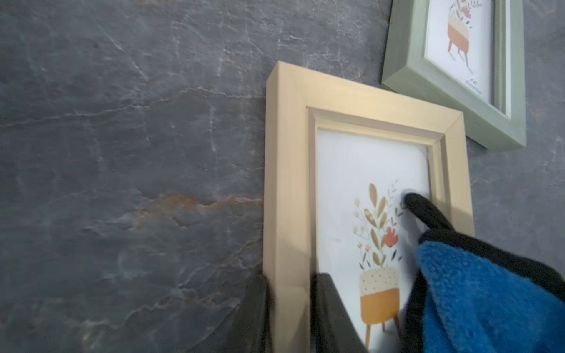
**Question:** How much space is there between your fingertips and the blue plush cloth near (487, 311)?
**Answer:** About 9 cm

